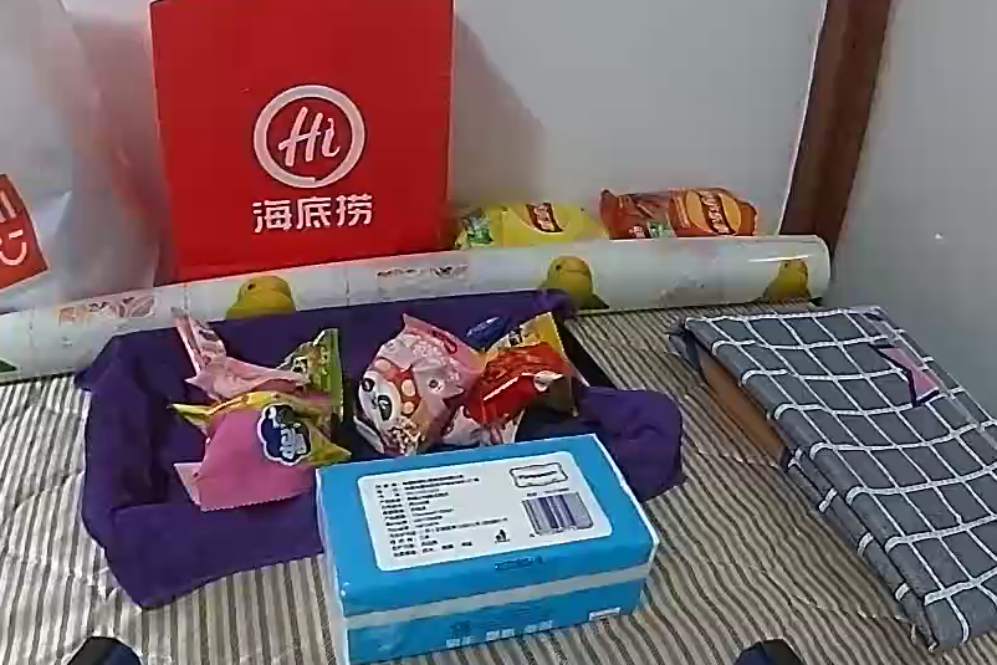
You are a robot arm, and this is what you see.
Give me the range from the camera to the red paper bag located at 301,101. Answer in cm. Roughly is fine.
approximately 53 cm
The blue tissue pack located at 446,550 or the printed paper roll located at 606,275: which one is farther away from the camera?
the printed paper roll
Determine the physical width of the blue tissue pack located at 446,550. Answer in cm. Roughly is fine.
approximately 10 cm
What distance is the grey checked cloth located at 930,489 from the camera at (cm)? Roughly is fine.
approximately 45 cm
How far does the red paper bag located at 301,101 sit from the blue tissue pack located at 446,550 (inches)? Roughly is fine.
approximately 14 in
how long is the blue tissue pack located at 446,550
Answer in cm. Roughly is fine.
approximately 16 cm
